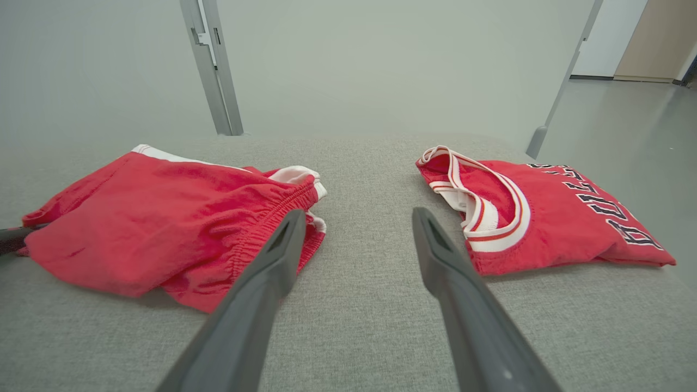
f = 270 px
From where this photo was taken, how far away is the jersey seen at <544, 218>?
(A) 0.114 meters
(B) 0.469 meters
(C) 0.056 meters
(D) 0.232 meters

D

Compared with the spot at <499, 253>, is the shorts seen at <163, 228> closer to the camera?
(A) Yes
(B) No

A

what depth is the spot at <605, 373> at
(A) 0.164 meters
(B) 0.610 meters
(C) 0.085 meters
(D) 0.317 meters

A

am i right that the spot at <101, 221> is further from camera than the spot at <475, 49>
(A) Yes
(B) No

B

Please report the distance between the lens and the spot at <343, 198>.
(A) 0.294 meters
(B) 0.487 meters

A

Answer this for the image: the spot at <606, 220> closer to the camera than the spot at <480, 42>?
(A) No
(B) Yes

B

Distance from the jersey seen at <544, 218> to the shorts seen at <163, 228>?
(A) 0.530 meters
(B) 0.300 meters

B

